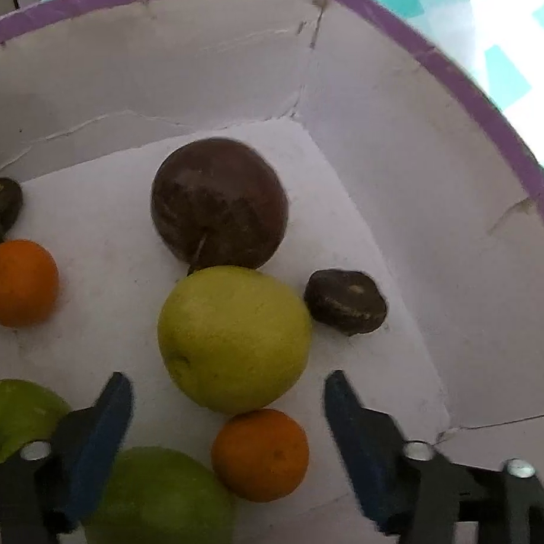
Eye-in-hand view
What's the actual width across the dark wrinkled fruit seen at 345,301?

Around 0.043 metres

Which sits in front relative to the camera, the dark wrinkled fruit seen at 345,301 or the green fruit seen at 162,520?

The green fruit

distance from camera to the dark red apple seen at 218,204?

Around 0.152 metres

